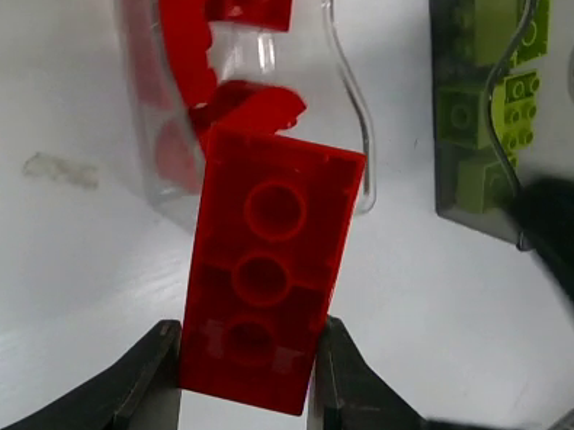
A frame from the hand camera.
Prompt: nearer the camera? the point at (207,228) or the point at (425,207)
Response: The point at (207,228).

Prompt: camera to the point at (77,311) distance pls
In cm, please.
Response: Approximately 24.5 centimetres.

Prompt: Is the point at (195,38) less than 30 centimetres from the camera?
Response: Yes.

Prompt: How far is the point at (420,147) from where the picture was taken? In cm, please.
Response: Approximately 34.8 centimetres.

